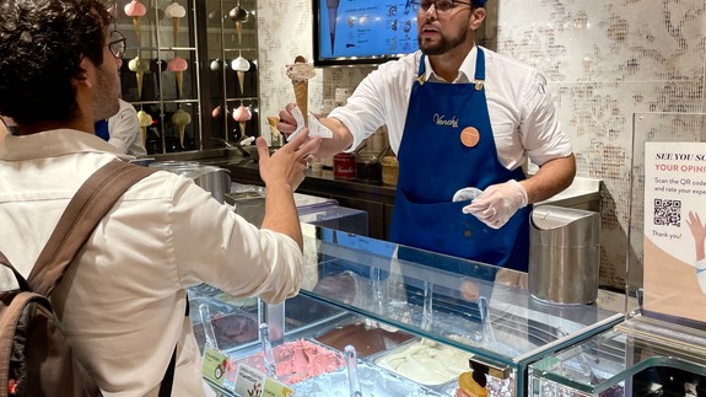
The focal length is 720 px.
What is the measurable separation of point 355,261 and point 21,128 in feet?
3.34

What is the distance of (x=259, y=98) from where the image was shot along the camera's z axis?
601 centimetres

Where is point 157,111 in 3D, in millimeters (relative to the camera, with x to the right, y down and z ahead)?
(-1554, -694, 5662)

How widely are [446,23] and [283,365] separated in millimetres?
1410

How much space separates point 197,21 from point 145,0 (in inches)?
17.2

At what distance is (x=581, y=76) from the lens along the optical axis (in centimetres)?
364

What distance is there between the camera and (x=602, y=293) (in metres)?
1.63

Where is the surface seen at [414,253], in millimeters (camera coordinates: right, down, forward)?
(177, 161, 2094)

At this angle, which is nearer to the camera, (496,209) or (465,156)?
(496,209)

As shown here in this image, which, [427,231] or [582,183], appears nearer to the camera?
[427,231]

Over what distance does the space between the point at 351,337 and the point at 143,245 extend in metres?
0.88

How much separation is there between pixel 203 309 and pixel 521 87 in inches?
55.0

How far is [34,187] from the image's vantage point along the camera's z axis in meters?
1.10

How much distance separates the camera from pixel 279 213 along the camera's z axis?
4.55 feet

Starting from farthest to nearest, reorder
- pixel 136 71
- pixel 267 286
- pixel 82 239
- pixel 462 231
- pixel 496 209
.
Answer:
pixel 136 71 > pixel 462 231 > pixel 496 209 > pixel 267 286 > pixel 82 239

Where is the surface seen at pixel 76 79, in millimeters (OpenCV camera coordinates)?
(-448, -193, 1147)

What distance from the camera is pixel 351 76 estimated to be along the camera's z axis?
4909 mm

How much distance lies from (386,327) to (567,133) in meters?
2.39

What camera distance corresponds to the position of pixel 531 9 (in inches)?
151

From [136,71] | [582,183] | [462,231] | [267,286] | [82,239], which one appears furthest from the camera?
[136,71]

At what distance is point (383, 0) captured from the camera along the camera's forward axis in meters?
4.52

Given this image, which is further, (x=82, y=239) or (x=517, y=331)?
(x=517, y=331)

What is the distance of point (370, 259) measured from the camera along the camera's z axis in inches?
78.9
